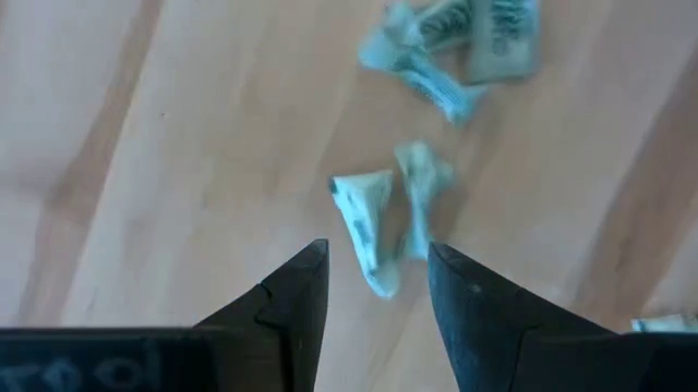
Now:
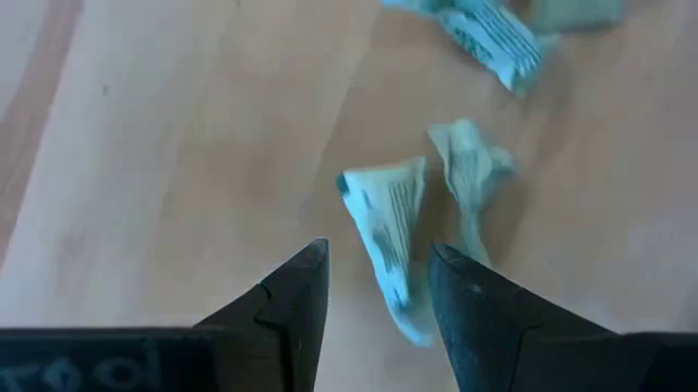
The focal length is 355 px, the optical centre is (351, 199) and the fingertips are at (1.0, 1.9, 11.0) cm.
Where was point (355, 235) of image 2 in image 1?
[341, 222]
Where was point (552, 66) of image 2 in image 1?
[484, 106]
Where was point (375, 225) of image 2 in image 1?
[356, 216]
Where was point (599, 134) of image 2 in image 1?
[517, 154]
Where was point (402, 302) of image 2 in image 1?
[372, 268]
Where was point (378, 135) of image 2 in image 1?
[358, 153]
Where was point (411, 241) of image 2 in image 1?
[380, 226]
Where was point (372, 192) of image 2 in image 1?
[354, 193]
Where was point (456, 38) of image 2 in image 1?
[414, 88]
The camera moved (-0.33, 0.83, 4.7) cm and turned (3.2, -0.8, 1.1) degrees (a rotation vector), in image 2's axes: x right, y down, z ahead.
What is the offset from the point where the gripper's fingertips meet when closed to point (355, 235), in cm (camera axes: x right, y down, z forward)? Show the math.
Match in image 1: (341, 222)
Lens distortion: small
Without the rotation = (341, 222) rotated by (-3.2, 0.8, -1.1) degrees = (347, 242)
Disparity in x = 347 - 355 = -8 px, too small to triangulate
Depth by eye: about 11.8 cm
Right of the camera = (x - centre x) * depth / focal length = (355 - 351) * 11.8 / 355 = 0.1 cm
Down from the camera = (y - centre y) * depth / focal length = (235 - 199) * 11.8 / 355 = 1.2 cm
Offset = (right, down, depth) - fingertips = (0.1, 1.2, 11.8) - (1.0, 1.9, 11.0) = (-0.9, -0.7, 0.8) cm
Is that point where the fingertips would close? maybe
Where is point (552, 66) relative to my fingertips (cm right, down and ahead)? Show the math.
Match in image 1: (484, 106)
Lens distortion: small
Without the rotation = (484, 106) rotated by (-3.2, 0.8, -1.1) degrees = (486, 124)
Disparity in x = 486 - 552 = -66 px
Pixels from centre = 486 - 351 = 135 px
Depth = (focal length * move right - pixels from centre * move ahead) / disparity = (355 * (-0.33) - 135 * 4.7) / (-66) = (-117.15 - 634.5) / (-66) = -751.65 / (-66) = 11.4 cm
Right of the camera = (x - centre x) * depth / focal length = (552 - 351) * 11.4 / 355 = 6.5 cm
Down from the camera = (y - centre y) * depth / focal length = (66 - 199) * 11.4 / 355 = -4.3 cm
Offset = (right, down, depth) - fingertips = (6.5, -4.3, 11.4) - (1.0, 1.9, 11.0) = (5.5, -6.2, 0.4) cm
Is that point where the fingertips would close? no
